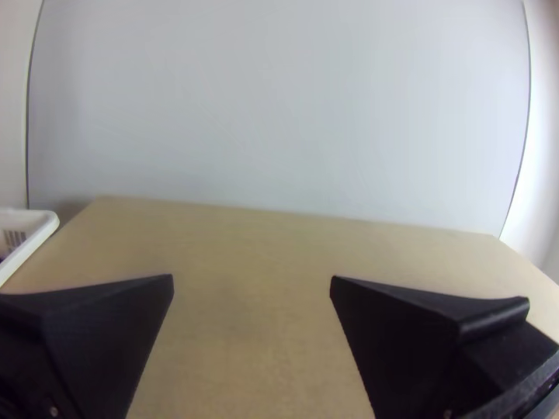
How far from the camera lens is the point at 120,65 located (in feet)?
1.67

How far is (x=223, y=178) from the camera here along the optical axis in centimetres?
65.5

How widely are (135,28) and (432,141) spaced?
0.88 meters

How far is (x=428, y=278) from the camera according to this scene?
395 mm

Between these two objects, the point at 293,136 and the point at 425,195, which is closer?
the point at 293,136

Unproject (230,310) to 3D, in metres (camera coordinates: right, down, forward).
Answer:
(-0.051, 0.108, 0.267)

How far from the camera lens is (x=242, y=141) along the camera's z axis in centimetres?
62.9

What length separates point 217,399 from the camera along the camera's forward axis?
167 millimetres

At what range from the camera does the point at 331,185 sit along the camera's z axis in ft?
2.31

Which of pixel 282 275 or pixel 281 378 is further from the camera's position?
pixel 282 275

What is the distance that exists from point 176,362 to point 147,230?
252 mm

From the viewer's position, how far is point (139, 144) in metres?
0.59

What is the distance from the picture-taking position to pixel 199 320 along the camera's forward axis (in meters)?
0.24

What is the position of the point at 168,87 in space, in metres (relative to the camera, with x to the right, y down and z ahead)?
(-0.256, -0.295, 0.552)

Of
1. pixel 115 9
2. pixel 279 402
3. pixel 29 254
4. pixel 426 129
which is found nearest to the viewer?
pixel 279 402

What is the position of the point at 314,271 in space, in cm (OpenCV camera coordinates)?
(4.9, 8.7, 36.8)

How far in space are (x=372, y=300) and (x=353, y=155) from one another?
652 mm

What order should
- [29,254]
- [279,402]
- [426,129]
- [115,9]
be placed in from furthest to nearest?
[426,129] → [115,9] → [29,254] → [279,402]

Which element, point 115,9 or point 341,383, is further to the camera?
point 115,9

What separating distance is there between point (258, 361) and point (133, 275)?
0.597ft

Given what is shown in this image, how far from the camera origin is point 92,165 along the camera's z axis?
0.58 m

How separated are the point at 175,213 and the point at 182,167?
20.2 centimetres

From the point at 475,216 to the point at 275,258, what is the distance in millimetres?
898
